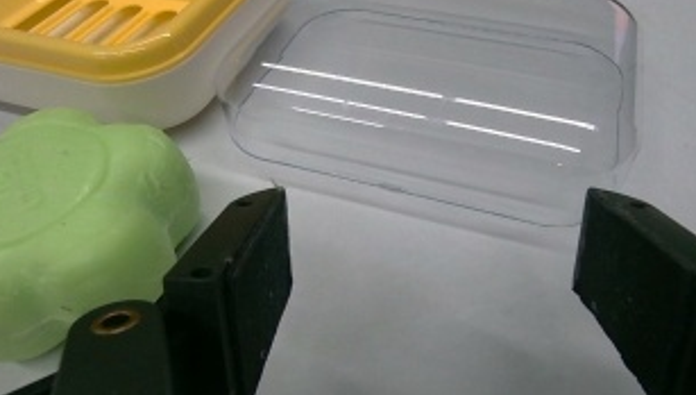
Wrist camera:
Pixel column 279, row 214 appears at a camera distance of 9.4cm.
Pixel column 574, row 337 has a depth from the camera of 11.7cm.
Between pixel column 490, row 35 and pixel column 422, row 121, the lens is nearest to pixel column 422, row 121.
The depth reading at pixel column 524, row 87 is 17.6cm.
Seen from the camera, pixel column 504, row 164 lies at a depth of 15.4cm.
